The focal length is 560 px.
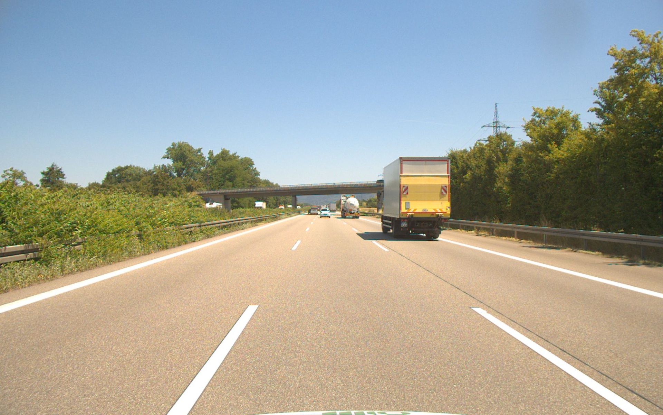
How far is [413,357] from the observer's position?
5800 mm

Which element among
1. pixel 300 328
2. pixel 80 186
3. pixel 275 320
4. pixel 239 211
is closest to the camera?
pixel 300 328

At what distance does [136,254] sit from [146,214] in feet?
11.0

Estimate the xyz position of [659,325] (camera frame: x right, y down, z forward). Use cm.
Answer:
(430, 154, 743)

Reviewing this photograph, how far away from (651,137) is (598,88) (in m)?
5.51

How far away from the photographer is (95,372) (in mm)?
5152

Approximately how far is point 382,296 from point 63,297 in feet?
17.6

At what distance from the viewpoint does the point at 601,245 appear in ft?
79.8

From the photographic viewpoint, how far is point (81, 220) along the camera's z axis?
14.0 m

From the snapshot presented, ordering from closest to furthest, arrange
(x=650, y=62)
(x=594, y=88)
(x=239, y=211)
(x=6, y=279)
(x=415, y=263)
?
(x=6, y=279) → (x=415, y=263) → (x=650, y=62) → (x=594, y=88) → (x=239, y=211)

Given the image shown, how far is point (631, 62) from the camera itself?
74.4ft

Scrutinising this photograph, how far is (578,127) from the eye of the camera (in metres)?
32.9

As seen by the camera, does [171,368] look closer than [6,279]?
Yes

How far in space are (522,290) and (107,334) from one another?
735cm

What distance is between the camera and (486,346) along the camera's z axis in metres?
6.28

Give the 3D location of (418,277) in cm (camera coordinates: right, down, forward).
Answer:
(182, 156, 1251)

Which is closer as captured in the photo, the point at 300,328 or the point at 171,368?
the point at 171,368

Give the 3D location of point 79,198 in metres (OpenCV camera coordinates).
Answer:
(-7.77, -0.16, 16.87)

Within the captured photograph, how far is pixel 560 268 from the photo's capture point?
572 inches

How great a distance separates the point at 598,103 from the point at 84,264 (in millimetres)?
23499

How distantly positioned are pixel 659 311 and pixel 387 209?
25196 mm

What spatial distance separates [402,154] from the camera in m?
26.8

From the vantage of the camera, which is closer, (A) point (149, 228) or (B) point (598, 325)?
(B) point (598, 325)
